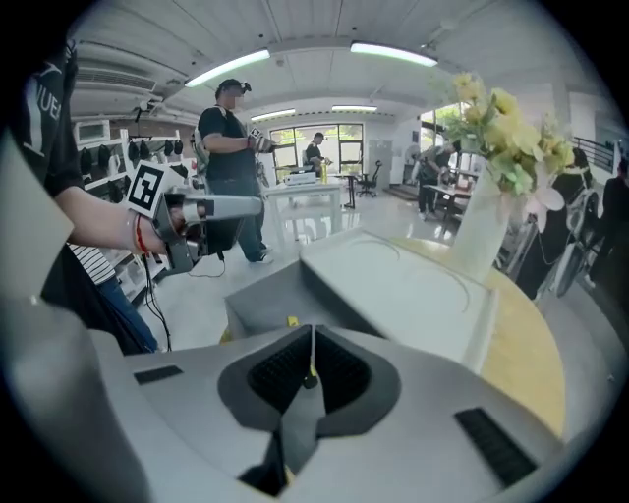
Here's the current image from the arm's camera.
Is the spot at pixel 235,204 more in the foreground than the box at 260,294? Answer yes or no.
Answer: yes
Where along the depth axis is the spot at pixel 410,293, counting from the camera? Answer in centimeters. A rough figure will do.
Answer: That's 15 centimeters.
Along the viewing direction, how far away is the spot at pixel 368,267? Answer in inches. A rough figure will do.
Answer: Close to 8 inches.
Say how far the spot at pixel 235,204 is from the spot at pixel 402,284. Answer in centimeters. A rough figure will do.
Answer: About 24 centimeters apart.
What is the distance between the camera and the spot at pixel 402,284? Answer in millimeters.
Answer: 165 millimeters or so.
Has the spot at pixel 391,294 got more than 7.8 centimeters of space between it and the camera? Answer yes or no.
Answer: yes
